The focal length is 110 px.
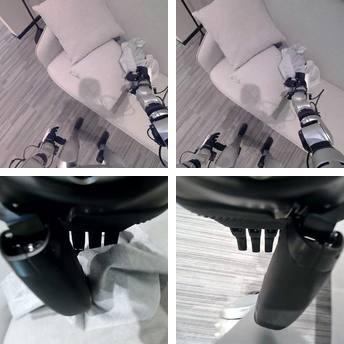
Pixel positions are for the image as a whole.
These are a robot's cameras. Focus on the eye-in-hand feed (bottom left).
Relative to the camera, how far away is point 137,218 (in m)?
0.06

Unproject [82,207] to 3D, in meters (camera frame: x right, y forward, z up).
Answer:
(-0.001, 0.054, 0.026)

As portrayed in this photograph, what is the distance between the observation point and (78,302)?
7.9 cm

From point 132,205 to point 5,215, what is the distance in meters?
0.06

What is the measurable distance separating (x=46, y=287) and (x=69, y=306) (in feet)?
0.09

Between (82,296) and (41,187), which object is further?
(82,296)

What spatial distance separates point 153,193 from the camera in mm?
51

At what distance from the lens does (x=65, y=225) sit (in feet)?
0.23

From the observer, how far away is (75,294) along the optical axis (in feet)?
0.24

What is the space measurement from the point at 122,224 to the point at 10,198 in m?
0.06

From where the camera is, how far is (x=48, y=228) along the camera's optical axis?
5.4 cm

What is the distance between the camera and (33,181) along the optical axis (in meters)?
0.05

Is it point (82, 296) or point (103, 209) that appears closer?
point (103, 209)

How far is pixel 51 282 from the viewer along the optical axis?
0.06 meters

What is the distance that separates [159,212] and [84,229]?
0.156 ft

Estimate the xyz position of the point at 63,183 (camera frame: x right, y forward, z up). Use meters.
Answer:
(-0.009, 0.046, 0.032)
